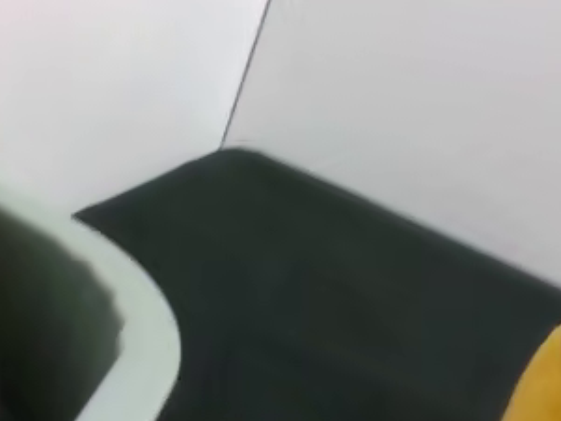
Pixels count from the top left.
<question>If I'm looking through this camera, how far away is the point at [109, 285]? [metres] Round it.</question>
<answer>approx. 0.18 m</answer>
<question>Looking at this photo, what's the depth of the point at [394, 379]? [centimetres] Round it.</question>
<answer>approx. 59 cm</answer>
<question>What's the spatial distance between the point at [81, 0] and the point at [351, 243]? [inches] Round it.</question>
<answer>approx. 10 in</answer>
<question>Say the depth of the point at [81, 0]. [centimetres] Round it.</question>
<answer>approx. 57 cm</answer>
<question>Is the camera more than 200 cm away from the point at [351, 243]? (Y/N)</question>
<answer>N</answer>
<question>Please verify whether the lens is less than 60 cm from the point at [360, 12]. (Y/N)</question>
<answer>N</answer>
